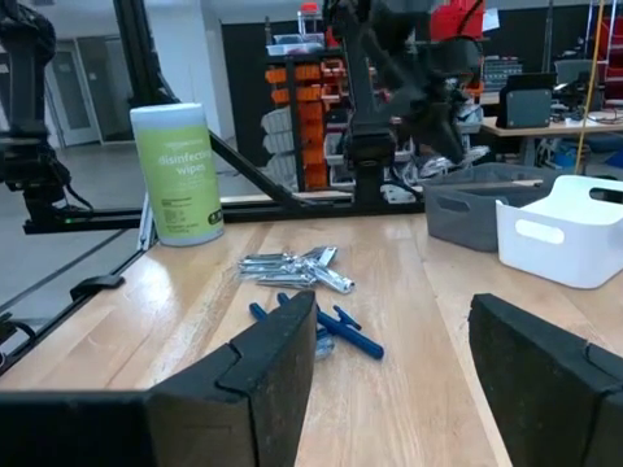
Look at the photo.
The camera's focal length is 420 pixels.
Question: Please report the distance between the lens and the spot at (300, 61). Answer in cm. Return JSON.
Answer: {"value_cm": 243.0}

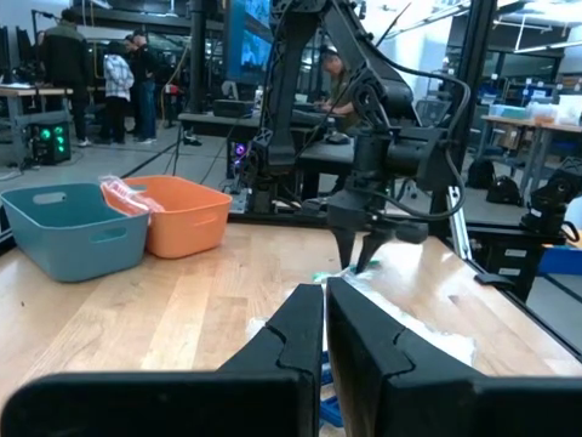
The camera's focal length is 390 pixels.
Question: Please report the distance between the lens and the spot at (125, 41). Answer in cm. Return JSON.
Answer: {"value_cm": 391.6}

